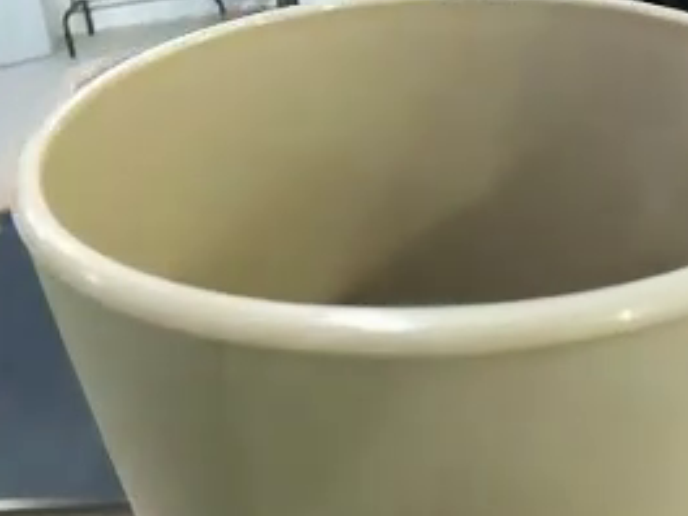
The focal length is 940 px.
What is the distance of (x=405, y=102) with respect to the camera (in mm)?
120

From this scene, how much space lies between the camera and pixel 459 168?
0.123m

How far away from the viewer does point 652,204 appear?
0.111 m

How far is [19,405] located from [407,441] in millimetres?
501

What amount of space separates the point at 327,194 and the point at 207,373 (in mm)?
64

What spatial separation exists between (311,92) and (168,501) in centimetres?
5.9

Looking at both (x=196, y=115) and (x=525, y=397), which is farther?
(x=196, y=115)

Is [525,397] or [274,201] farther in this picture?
[274,201]

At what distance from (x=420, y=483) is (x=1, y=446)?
0.476m

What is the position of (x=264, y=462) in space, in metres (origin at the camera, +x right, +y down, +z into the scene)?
(-0.006, 0.014, 0.064)

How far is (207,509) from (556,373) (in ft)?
0.102

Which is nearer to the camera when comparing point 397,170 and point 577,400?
point 577,400

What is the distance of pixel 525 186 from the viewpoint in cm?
12.2

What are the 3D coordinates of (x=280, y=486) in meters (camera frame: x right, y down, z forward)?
(-0.005, 0.016, 0.065)

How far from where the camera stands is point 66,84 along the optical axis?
12.619 ft

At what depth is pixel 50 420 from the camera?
500mm

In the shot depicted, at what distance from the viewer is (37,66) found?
418.1cm

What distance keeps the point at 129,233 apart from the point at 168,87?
0.056ft

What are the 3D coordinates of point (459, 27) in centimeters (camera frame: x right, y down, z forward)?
(1.4, -2.9, 11.5)

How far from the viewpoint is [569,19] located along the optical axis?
0.110 m

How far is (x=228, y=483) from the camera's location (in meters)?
0.068
